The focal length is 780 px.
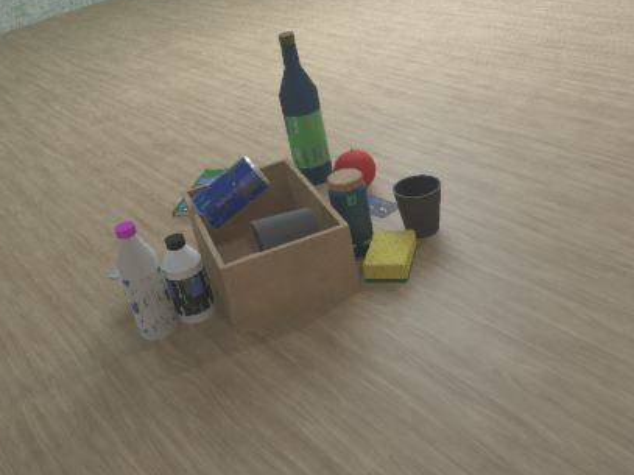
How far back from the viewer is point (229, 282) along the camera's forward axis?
1117mm

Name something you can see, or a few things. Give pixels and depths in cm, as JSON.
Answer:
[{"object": "cup", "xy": [419, 207], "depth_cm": 126.7}, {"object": "bottle", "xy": [144, 284], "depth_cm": 114.3}, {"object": "can", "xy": [229, 193], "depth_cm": 126.3}]

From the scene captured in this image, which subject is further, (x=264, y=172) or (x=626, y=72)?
(x=626, y=72)

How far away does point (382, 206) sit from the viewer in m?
1.425

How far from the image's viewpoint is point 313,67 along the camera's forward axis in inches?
86.96

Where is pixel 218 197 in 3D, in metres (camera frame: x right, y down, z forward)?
(-0.161, -0.066, 1.264)

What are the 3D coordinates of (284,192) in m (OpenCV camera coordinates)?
(-0.060, -0.083, 1.415)

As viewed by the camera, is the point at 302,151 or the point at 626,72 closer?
the point at 302,151

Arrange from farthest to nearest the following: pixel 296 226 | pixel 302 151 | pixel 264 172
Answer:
pixel 302 151 > pixel 264 172 > pixel 296 226

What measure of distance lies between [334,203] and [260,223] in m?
0.144

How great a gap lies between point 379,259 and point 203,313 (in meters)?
0.287

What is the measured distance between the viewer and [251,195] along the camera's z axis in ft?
4.190

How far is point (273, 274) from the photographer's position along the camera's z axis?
1136 mm

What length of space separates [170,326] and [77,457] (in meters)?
0.258

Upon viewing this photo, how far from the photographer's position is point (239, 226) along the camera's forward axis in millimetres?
1413

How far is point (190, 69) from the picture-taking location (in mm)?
2430

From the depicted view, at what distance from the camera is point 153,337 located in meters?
1.190

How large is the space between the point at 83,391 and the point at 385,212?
1.985 ft
